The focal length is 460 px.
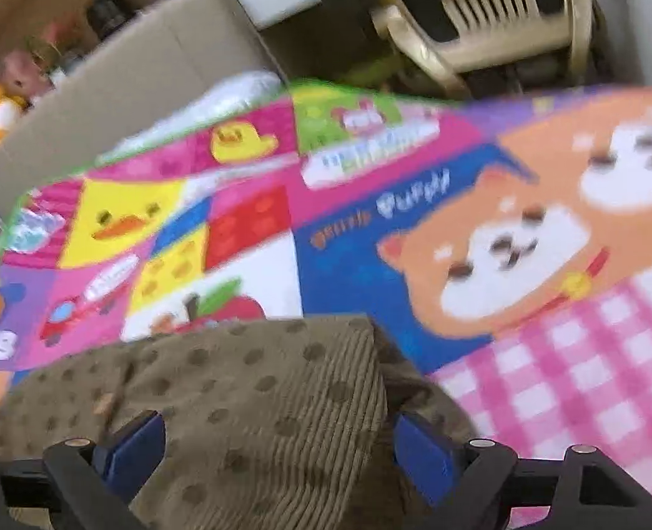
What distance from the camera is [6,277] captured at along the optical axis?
562mm

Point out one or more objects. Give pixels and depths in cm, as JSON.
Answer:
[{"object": "beige chair", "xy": [491, 5], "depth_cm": 78.1}, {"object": "cardboard box", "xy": [148, 74], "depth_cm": 128.1}]

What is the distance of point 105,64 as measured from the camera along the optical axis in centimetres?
127.1

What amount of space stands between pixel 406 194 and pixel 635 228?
179 millimetres

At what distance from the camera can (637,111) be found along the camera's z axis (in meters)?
0.306

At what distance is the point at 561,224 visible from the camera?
0.853 feet

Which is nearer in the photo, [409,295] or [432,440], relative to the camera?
[432,440]

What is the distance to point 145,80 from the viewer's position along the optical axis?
129.4cm

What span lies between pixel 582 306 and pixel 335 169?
0.282 meters

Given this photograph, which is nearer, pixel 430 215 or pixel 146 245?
pixel 430 215

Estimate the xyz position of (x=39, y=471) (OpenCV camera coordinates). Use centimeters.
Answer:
(-5.5, 3.9, 7.1)

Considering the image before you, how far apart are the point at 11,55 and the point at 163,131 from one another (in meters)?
1.352

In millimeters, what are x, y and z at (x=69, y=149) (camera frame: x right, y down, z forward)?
(-918, -446, 1483)

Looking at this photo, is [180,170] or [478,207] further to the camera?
[180,170]

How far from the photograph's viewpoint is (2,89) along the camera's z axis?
1713mm

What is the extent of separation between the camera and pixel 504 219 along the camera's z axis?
28.8cm

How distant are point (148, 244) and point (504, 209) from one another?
43.1 cm

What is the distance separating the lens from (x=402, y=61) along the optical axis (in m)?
0.963
